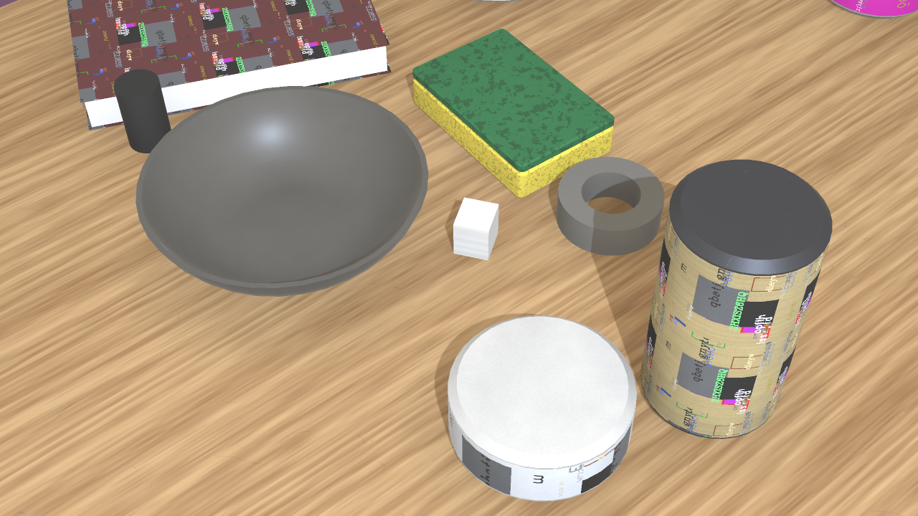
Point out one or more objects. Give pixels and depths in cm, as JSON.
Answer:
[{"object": "block", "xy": [475, 228], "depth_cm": 62.2}, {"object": "sponge", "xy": [512, 111], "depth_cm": 67.8}]

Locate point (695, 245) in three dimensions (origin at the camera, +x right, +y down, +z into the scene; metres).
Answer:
(0.094, -0.005, 0.480)

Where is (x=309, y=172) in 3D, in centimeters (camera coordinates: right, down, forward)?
(-8.4, -4.8, 67.6)

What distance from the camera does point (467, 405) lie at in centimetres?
53.0

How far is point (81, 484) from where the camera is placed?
54.5 cm

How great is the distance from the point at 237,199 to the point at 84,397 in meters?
0.143

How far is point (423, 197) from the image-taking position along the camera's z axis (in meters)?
0.613

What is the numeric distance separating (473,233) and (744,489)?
0.615 feet

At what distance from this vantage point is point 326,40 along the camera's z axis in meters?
0.730

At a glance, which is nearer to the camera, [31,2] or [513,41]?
[513,41]

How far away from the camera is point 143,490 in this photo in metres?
0.543

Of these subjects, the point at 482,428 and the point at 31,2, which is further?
the point at 31,2

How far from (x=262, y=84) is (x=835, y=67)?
1.156ft

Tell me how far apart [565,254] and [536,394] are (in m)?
0.124

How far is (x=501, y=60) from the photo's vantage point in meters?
0.709

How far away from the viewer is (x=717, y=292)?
0.484 meters

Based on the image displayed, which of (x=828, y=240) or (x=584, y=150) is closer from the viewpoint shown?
(x=828, y=240)

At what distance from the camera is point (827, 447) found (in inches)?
21.89
